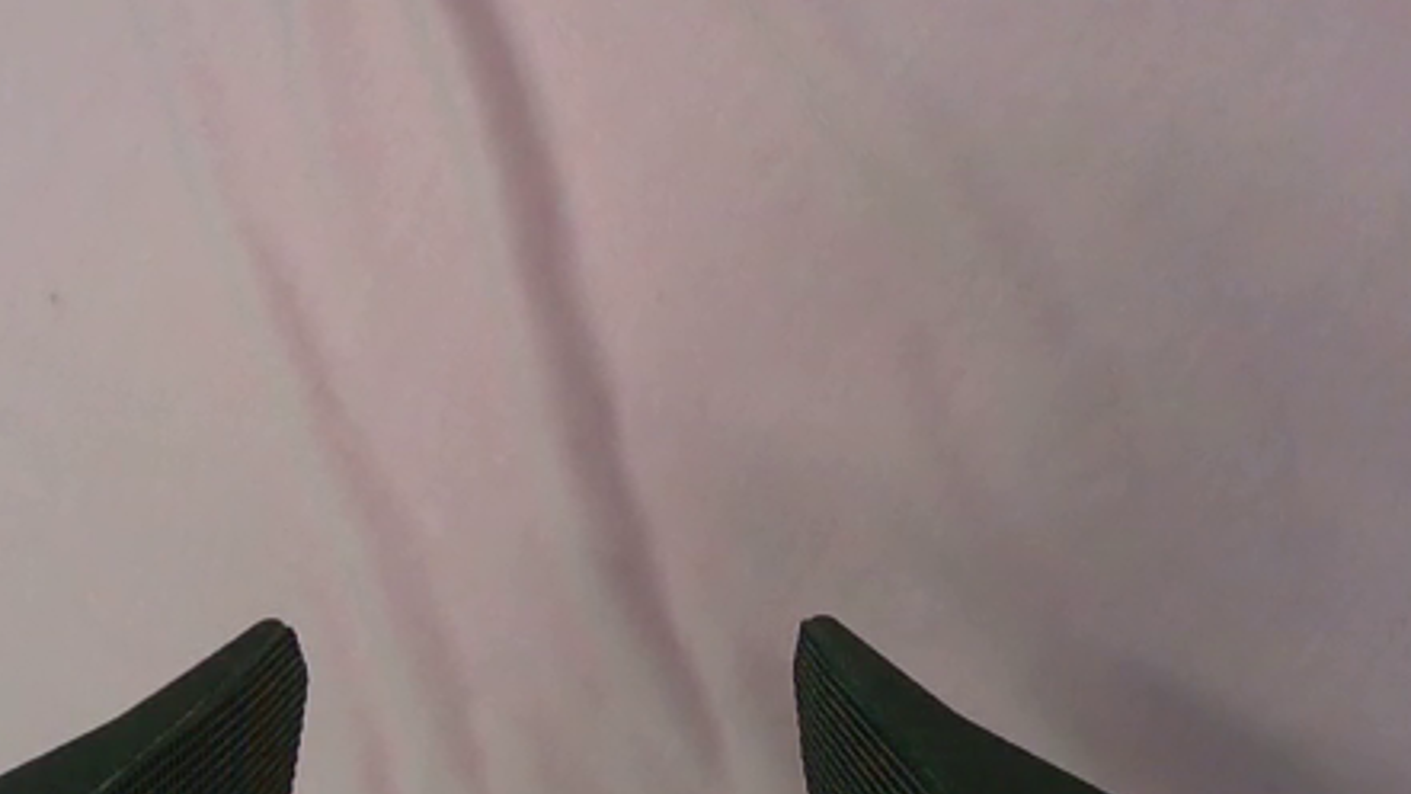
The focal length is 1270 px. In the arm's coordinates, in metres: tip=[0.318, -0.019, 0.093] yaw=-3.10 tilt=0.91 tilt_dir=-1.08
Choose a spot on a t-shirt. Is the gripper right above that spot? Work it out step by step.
T-shirt: at (529, 203)
Spot straight below the gripper: (784, 564)
Gap right in the picture ≈ -0.048 m
Gap up in the picture ≈ 0.064 m
Picture right, in the arm's axes = (cos(yaw), sin(yaw)) = (cos(-3.10), sin(-3.10)) = (-0.999, -0.042)
Picture up, in the arm's axes = (-sin(yaw), cos(yaw)) = (0.042, -0.999)
Move = gap right × picture right + gap up × picture up = -0.048 × (-0.999, -0.042) + 0.064 × (0.042, -0.999) = (0.051, -0.062) m
Goal = tip + move = (0.318, -0.019) + (0.051, -0.062) = (0.369, -0.081) m
Length of the move = √(0.051² + (-0.062)²) = 0.080 m
Lined up (within 0.02 m)? 0.080 ≥ 0.02, so no
